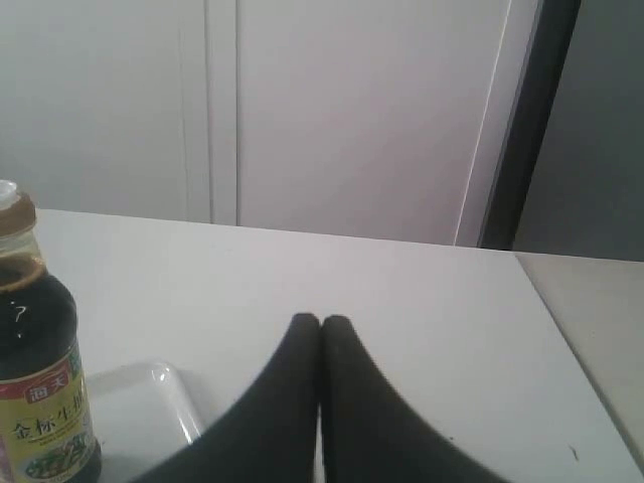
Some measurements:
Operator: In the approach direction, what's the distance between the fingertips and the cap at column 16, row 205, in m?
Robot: Close to 0.156 metres.
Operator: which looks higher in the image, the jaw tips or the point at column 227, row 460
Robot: The jaw tips are higher in the image.
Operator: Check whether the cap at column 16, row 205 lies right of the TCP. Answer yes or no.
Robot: no
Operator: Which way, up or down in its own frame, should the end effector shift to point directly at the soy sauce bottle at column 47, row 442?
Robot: Move the gripper down.
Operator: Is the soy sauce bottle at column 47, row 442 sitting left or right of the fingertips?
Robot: I'm going with left.
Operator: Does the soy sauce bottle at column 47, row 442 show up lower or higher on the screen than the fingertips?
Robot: The soy sauce bottle at column 47, row 442 is lower in the picture.
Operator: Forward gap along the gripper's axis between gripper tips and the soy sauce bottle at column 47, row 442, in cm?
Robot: 14.4 centimetres in the pointing direction.
